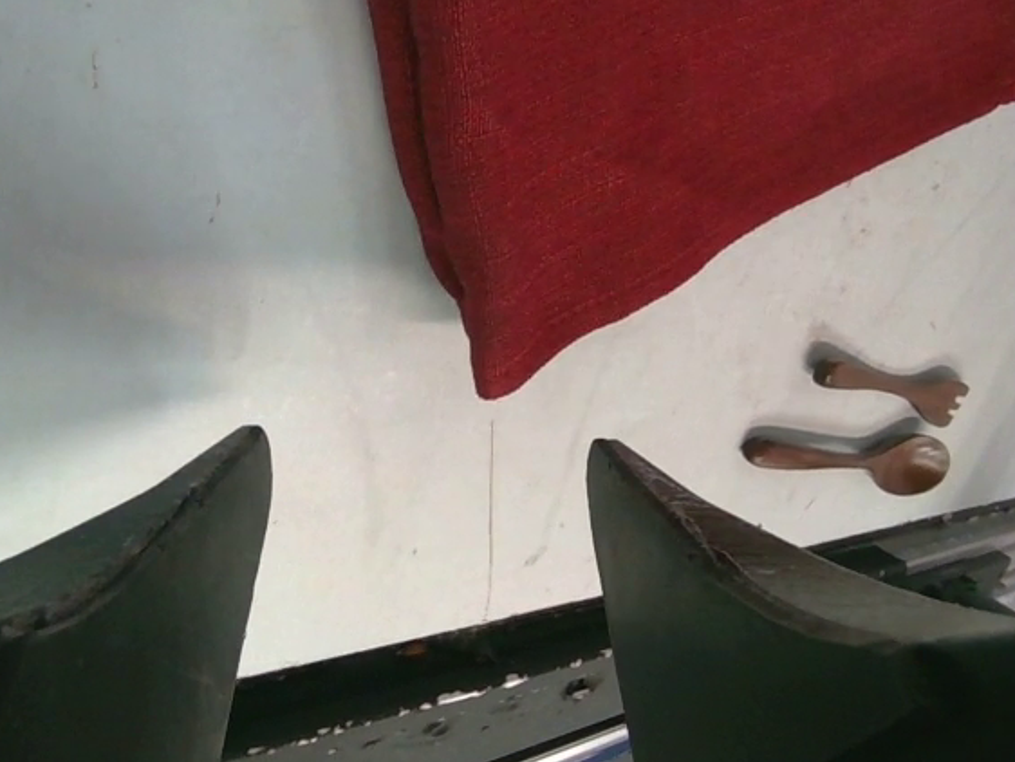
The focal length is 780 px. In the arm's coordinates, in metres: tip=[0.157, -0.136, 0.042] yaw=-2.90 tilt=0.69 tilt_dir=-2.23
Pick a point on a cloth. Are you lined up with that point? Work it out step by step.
Cloth: pixel (652, 80)
Where the gripper would land, going straight down: (340, 379)
Error right in the picture ~ 0.081 m
Error up in the picture ~ 0.060 m
Picture right, in the arm's axes = (cos(yaw), sin(yaw)) = (cos(-2.90), sin(-2.90)) = (-0.971, -0.239)
Picture up, in the arm's axes = (-sin(yaw), cos(yaw)) = (0.239, -0.971)
Move = error right * picture right + error up * picture up = 0.081 * (-0.971, -0.239) + 0.060 * (0.239, -0.971) = (-0.064, -0.078) m
New position = tip + move = (0.157, -0.136) + (-0.064, -0.078) = (0.093, -0.214) m
Distance to move = sqrt((-0.064)**2 + (-0.078)**2) = 0.101 m
Lined up (within 0.02 m)? 0.101 >= 0.02, so no
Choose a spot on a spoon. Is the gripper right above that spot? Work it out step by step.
Spoon: pixel (907, 468)
Where the gripper would land, going straight down: (340, 379)
Error right in the picture ~ 0.281 m
Error up in the picture ~ -0.126 m
Picture right, in the arm's axes = (cos(yaw), sin(yaw)) = (cos(-2.90), sin(-2.90)) = (-0.971, -0.239)
Picture up, in the arm's axes = (-sin(yaw), cos(yaw)) = (0.239, -0.971)
Move = error right * picture right + error up * picture up = 0.281 * (-0.971, -0.239) + (-0.126) * (0.239, -0.971) = (-0.303, 0.055) m
New position = tip + move = (0.157, -0.136) + (-0.303, 0.055) = (-0.146, -0.081) m
Distance to move = sqrt((-0.303)**2 + 0.055**2) = 0.308 m
Lined up (within 0.02 m)? 0.308 >= 0.02, so no
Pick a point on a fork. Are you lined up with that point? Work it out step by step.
Fork: pixel (934, 389)
Where the gripper would land, going straight down: (340, 379)
Error right in the picture ~ 0.294 m
Error up in the picture ~ -0.089 m
Picture right, in the arm's axes = (cos(yaw), sin(yaw)) = (cos(-2.90), sin(-2.90)) = (-0.971, -0.239)
Picture up, in the arm's axes = (-sin(yaw), cos(yaw)) = (0.239, -0.971)
Move = error right * picture right + error up * picture up = 0.294 * (-0.971, -0.239) + (-0.089) * (0.239, -0.971) = (-0.307, 0.016) m
New position = tip + move = (0.157, -0.136) + (-0.307, 0.016) = (-0.150, -0.120) m
Distance to move = sqrt((-0.307)**2 + 0.016**2) = 0.307 m
Lined up (within 0.02 m)? 0.307 >= 0.02, so no
